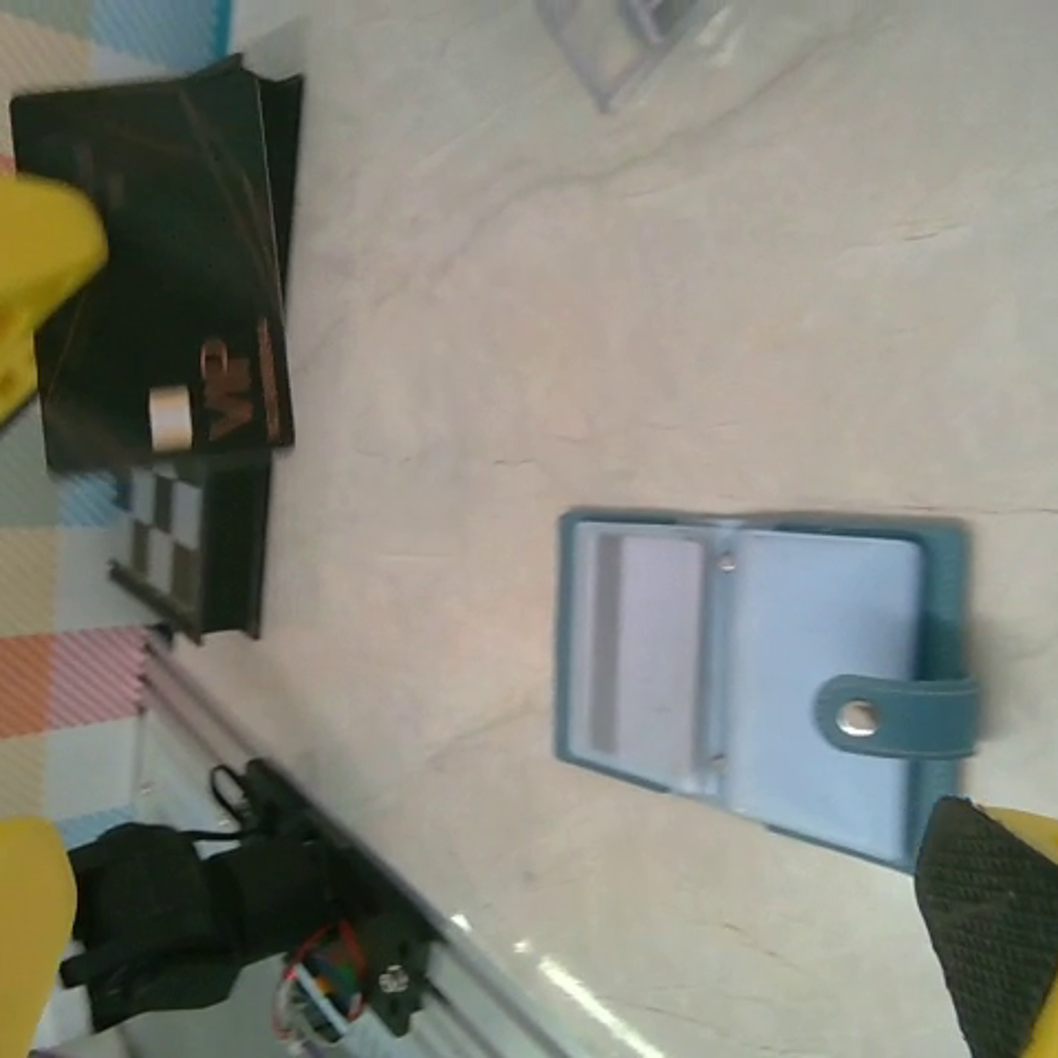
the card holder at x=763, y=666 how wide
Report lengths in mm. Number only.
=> 102
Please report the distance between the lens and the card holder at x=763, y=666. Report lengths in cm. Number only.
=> 28.7
